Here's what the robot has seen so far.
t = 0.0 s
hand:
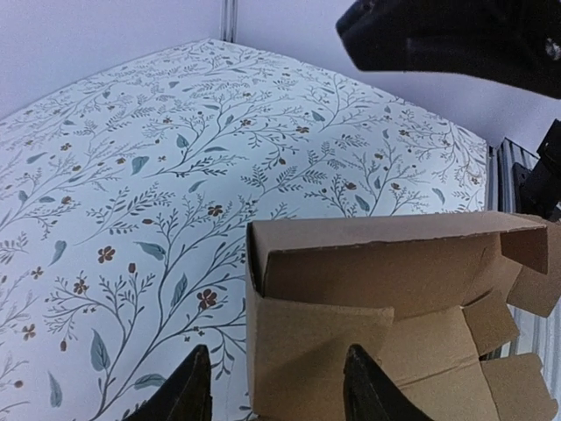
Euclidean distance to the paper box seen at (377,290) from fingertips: 0.109 m
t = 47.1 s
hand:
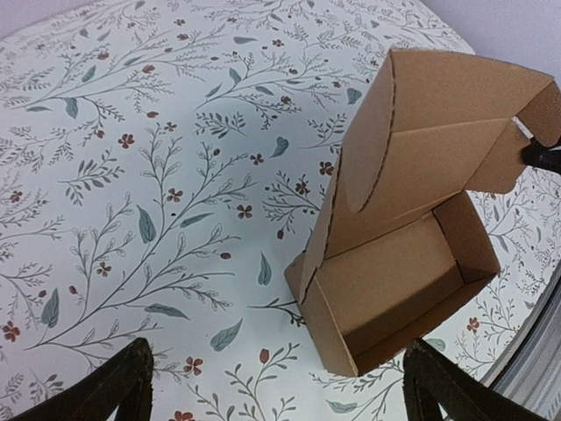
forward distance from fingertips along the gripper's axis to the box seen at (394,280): 0.139 m
